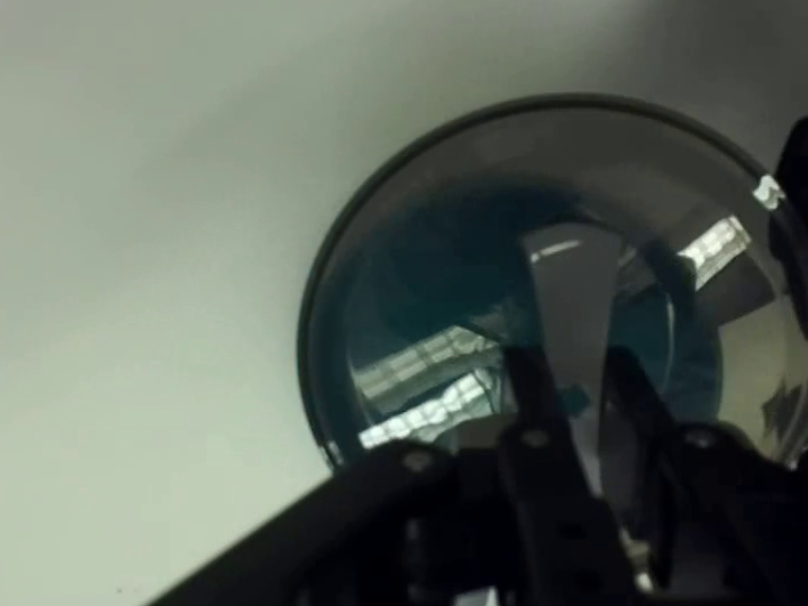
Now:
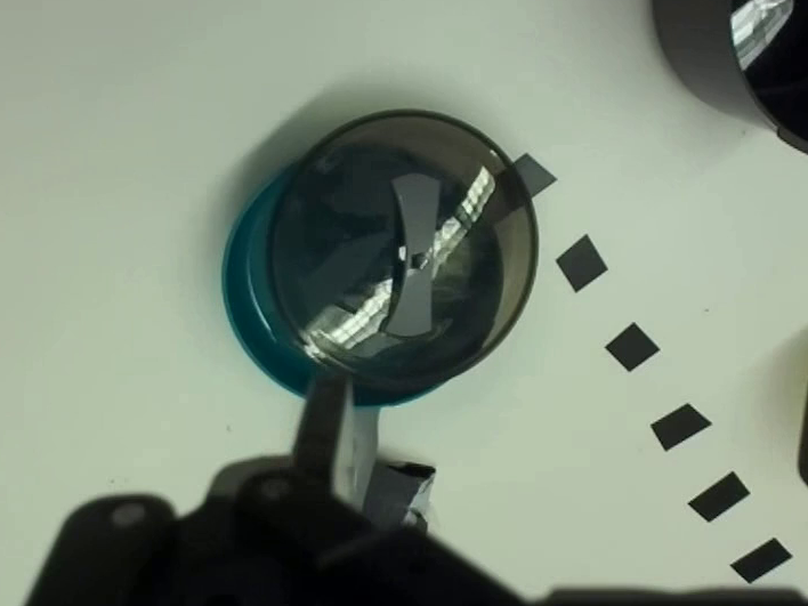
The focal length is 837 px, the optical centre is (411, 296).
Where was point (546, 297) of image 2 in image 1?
hidden
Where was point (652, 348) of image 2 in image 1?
out of view
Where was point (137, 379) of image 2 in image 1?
[163, 470]
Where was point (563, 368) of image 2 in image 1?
hidden
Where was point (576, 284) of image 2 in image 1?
hidden
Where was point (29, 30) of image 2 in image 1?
out of view
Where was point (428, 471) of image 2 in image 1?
out of view
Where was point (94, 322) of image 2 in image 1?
[115, 391]
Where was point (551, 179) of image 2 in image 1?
hidden
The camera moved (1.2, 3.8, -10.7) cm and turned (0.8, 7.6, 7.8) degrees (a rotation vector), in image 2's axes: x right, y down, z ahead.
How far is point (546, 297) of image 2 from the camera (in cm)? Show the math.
Same point in image 1: hidden, so can't triangulate
Depth ≈ 37.9 cm
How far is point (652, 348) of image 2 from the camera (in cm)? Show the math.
Same point in image 1: out of view, so can't triangulate
Depth ≈ 39.4 cm
